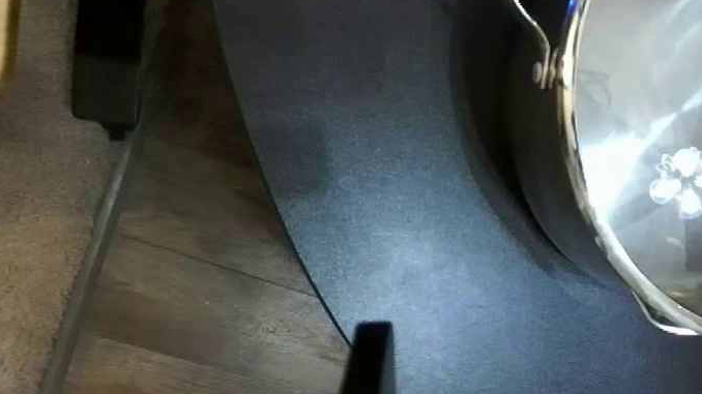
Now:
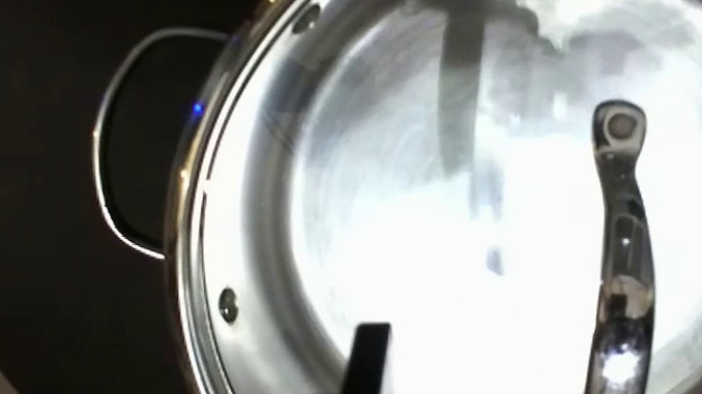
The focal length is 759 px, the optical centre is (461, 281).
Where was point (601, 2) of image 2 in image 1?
out of view
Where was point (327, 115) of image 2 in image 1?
hidden
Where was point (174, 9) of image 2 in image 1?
out of view
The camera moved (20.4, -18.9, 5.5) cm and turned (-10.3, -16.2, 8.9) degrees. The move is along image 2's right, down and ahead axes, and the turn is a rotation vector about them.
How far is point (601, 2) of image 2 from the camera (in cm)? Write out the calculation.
In image 1: out of view, so can't triangulate
Depth by eye ~ 31.4 cm
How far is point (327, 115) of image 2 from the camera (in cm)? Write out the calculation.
In image 1: hidden, so can't triangulate
Depth by eye ~ 32.9 cm
